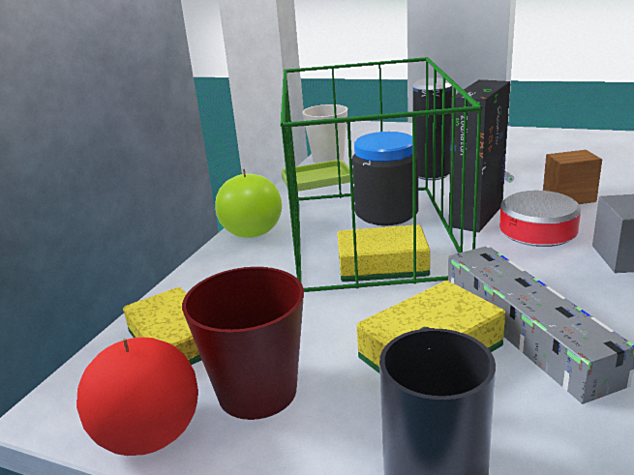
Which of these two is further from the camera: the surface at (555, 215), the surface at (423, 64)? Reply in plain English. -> The surface at (423, 64) lies farther out.
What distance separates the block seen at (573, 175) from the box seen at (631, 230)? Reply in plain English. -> Roughly 167 millimeters.
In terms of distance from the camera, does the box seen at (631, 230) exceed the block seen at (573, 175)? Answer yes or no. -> no
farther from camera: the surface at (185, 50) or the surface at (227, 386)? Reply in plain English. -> The surface at (185, 50) is farther.
